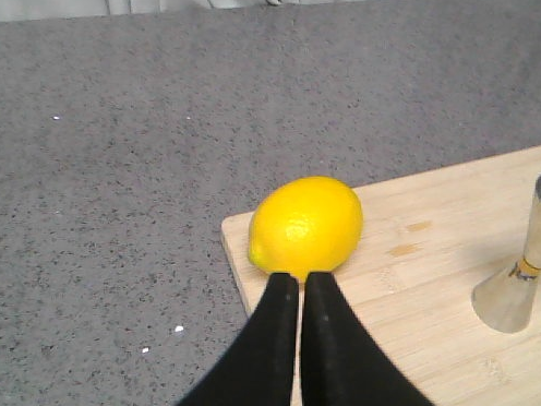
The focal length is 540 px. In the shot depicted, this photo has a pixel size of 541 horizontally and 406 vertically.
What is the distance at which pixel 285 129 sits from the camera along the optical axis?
1.687 feet

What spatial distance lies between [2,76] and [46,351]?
300mm

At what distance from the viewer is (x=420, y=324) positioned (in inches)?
14.41

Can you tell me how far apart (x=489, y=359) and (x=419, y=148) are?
8.65 inches

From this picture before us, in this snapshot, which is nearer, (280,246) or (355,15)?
(280,246)

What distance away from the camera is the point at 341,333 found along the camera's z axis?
0.291 ft

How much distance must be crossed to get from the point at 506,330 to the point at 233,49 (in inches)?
15.73

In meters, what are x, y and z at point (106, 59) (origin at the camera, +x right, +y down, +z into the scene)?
(-0.170, -0.150, 0.563)

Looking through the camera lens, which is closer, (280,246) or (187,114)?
(280,246)

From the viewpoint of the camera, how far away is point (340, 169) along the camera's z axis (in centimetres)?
48.3

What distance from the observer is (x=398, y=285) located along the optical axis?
38.6 cm

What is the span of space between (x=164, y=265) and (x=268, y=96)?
223 millimetres

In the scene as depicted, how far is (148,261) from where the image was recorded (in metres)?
0.41

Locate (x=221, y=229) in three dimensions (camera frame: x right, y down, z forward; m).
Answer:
(-0.036, 0.020, 0.407)

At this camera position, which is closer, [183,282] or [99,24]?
[183,282]

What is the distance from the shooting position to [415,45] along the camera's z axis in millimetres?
636

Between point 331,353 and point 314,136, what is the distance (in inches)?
17.21

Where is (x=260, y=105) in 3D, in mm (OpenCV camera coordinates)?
(-11, -98, 535)

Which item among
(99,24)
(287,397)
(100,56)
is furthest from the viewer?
(99,24)

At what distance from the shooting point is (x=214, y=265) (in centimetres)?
40.8

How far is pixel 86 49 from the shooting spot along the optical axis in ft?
1.88

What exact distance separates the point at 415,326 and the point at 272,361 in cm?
30.6

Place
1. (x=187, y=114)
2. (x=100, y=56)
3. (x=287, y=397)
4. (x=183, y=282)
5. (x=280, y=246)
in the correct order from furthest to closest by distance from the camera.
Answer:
1. (x=100, y=56)
2. (x=187, y=114)
3. (x=183, y=282)
4. (x=280, y=246)
5. (x=287, y=397)
